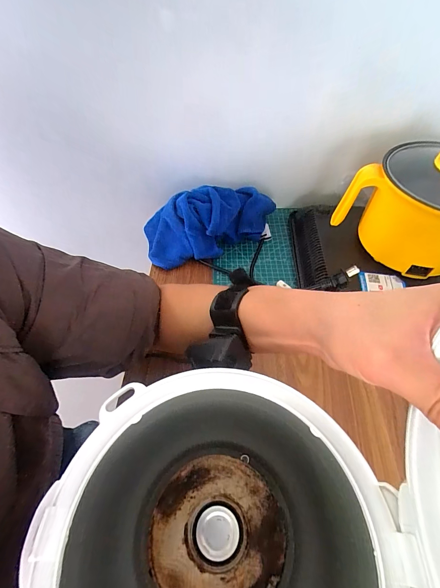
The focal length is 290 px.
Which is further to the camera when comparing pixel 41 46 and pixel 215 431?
pixel 41 46

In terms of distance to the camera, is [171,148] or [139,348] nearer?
[139,348]

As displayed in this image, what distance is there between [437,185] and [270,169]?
10.52 inches

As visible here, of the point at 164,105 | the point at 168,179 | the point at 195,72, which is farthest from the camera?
the point at 168,179

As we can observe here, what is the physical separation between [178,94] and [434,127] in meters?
0.395

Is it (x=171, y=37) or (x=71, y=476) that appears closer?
(x=71, y=476)

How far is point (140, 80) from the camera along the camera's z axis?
37.3 cm

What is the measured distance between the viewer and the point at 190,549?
0.236 meters

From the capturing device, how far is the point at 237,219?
518 mm

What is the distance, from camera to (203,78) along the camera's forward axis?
311 millimetres

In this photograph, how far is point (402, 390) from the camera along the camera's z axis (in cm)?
15.5

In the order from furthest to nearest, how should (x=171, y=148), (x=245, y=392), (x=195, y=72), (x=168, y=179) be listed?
(x=168, y=179) > (x=171, y=148) > (x=195, y=72) > (x=245, y=392)

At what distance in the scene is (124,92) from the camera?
16.21 inches

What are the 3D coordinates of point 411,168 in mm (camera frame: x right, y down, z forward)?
(291, -190, 444)

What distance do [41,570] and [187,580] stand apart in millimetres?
120

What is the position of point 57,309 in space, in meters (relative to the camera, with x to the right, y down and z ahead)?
(-0.143, 0.013, 0.258)

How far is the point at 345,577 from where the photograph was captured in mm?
211

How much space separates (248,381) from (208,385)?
31mm

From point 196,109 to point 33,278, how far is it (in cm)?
29.7

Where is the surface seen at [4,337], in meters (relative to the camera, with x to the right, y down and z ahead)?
(-0.154, 0.031, 0.209)

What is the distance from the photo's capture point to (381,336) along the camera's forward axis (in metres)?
0.160

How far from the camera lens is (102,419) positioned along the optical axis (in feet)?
0.670

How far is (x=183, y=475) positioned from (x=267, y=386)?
126mm
